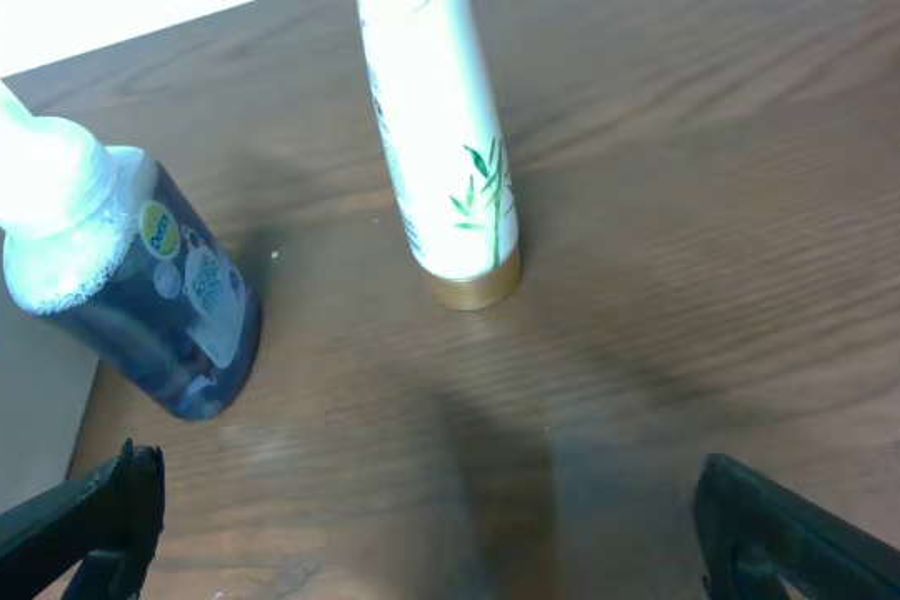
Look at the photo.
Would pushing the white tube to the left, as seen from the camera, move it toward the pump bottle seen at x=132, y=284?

Yes.

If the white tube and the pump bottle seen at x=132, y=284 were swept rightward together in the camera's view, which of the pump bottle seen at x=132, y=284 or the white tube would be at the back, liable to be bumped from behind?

The pump bottle.

